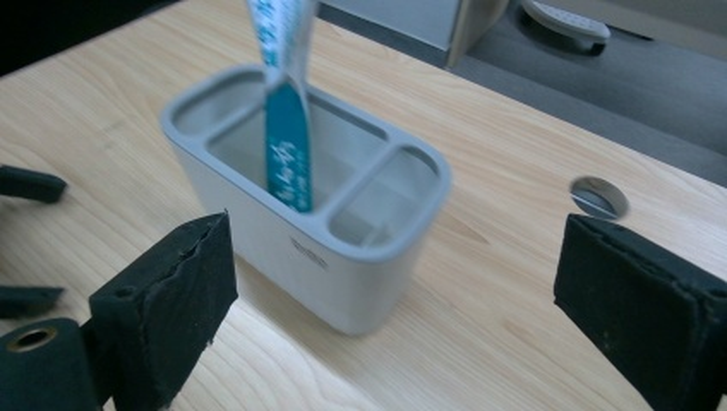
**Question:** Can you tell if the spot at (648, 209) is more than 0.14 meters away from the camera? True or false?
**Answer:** True.

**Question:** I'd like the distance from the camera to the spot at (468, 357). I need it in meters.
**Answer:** I'd estimate 0.238 meters.

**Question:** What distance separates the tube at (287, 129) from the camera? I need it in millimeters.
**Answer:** 191 millimeters, roughly.

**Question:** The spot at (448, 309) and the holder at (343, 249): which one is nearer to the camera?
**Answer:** That would be the holder at (343, 249).

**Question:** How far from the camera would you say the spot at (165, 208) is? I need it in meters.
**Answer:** Depth: 0.298 meters.

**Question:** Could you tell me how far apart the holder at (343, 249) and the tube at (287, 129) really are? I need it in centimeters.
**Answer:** 7.5 centimeters or so.

